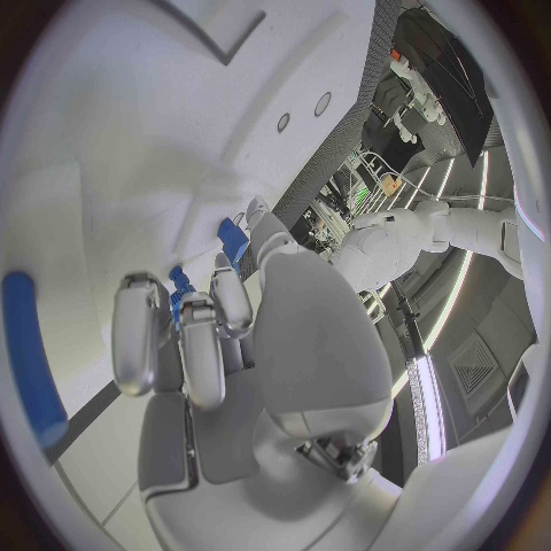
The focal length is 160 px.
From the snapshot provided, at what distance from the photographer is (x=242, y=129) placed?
0.244ft

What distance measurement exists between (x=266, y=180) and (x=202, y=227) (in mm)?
73

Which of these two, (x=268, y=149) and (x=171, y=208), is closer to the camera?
(x=171, y=208)

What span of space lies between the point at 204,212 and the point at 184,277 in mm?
52

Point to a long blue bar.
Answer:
(28, 357)

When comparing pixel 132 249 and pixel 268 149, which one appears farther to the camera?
pixel 268 149

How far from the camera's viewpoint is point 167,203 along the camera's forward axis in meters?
0.072

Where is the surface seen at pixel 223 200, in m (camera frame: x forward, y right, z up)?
(0.112, -0.037, 0.047)

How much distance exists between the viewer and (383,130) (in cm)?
196.7

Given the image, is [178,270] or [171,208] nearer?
[171,208]

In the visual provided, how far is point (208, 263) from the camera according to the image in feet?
0.585

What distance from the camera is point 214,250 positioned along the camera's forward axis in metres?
0.168

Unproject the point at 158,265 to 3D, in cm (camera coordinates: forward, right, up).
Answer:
(9.9, -8.4, 0.6)

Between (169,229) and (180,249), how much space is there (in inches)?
1.05

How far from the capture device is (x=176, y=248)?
10.5 cm

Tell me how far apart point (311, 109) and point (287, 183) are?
0.097 m

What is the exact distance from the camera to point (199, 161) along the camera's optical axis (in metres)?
0.071

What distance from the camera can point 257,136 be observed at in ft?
0.281
